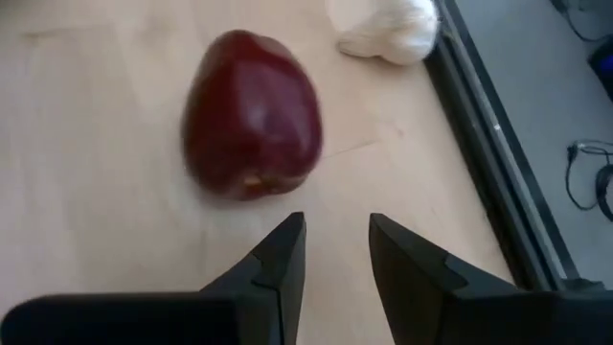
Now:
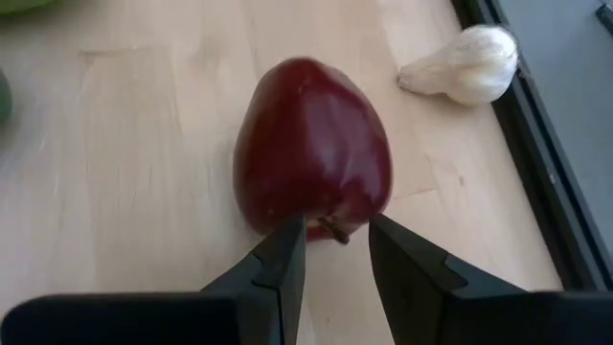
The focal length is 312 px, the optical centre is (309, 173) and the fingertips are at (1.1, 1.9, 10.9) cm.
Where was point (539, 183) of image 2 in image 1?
[465, 132]
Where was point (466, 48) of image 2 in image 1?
[393, 13]
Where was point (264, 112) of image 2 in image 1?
[203, 83]
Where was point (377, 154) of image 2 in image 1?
[308, 116]
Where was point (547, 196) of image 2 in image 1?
[471, 143]
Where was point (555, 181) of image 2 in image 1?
[477, 129]
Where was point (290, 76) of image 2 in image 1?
[225, 48]
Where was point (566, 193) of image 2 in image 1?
[486, 139]
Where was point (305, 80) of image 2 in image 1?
[238, 51]
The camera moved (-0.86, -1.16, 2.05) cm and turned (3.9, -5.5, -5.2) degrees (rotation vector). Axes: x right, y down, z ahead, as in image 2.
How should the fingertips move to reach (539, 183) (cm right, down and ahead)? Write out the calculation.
Match in image 1: (465, 132)
Lens distortion: small
Corrected for the turn = (465, 132) rotated by (-3.9, 5.5, 5.2) degrees = (506, 168)
Shift in x = 506 - 539 = -33 px
Pixels from centre = 506 - 309 = 197 px
Depth = (focal length · move right - pixels from centre · move ahead) / shift = (312 · (-0.86) - 197 · 2.05) / (-33) = (-268.32 - 403.85) / (-33) = -672.17 / (-33) = 20.4 cm
Right of the camera ≈ 15.3 cm
Down from the camera ≈ 0.6 cm
Offset = (right, down, depth) - fingertips = (15.3, 0.6, 20.4) - (1.1, 1.9, 10.9) = (14.2, -1.3, 9.5) cm
Between the fingers? no
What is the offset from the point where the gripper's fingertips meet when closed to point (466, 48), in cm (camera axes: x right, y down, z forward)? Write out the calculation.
Match in image 1: (393, 13)
Lens distortion: small
Corrected for the turn = (393, 13) rotated by (-3.9, 5.5, 5.2) degrees = (436, 44)
Shift in x = 436 - 466 = -30 px
Pixels from centre = 436 - 309 = 127 px
Depth = (focal length · move right - pixels from centre · move ahead) / shift = (312 · (-0.86) - 127 · 2.05) / (-30) = (-268.32 - 260.35) / (-30) = -528.67 / (-30) = 17.6 cm
Right of the camera ≈ 9.0 cm
Down from the camera ≈ -7.2 cm
Offset = (right, down, depth) - fingertips = (9.0, -7.2, 17.6) - (1.1, 1.9, 10.9) = (7.9, -9.1, 6.7) cm
Between the fingers? no
